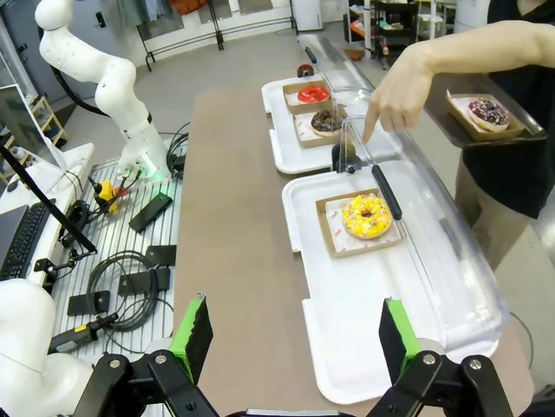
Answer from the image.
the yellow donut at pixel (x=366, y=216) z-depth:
0.609 meters
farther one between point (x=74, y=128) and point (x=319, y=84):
point (x=74, y=128)
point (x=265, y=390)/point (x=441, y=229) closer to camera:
point (x=265, y=390)
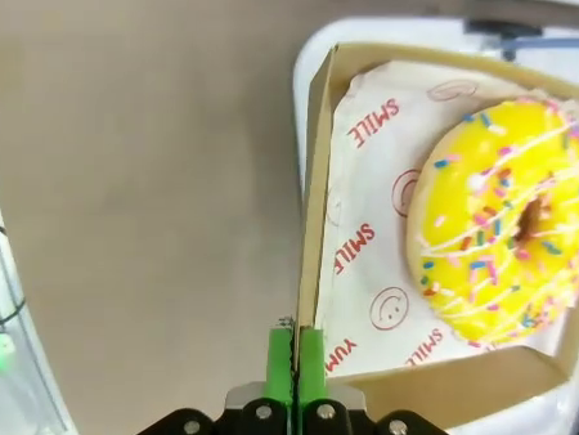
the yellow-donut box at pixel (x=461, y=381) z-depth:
0.187 meters
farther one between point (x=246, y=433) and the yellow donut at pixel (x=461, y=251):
the yellow donut at pixel (x=461, y=251)
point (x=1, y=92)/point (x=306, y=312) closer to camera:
point (x=306, y=312)
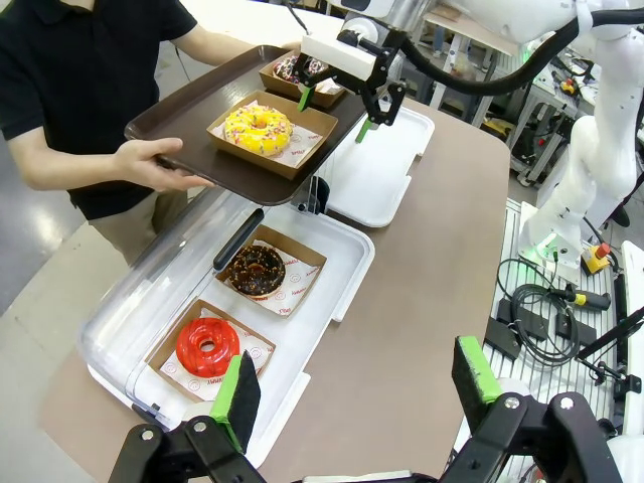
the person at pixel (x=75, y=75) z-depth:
0.457 meters
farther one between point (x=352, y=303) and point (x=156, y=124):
point (x=352, y=303)
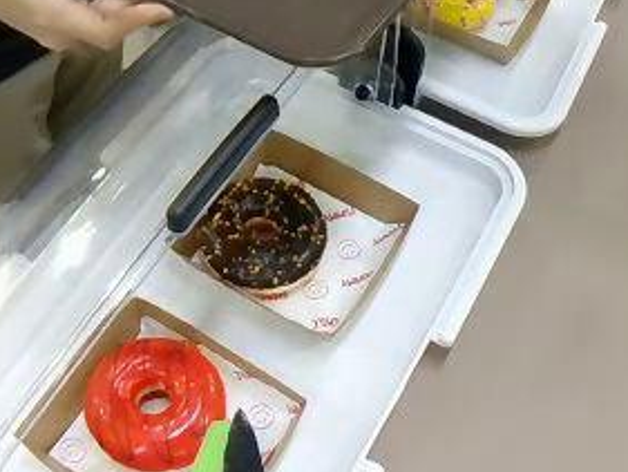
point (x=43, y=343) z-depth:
0.542 meters
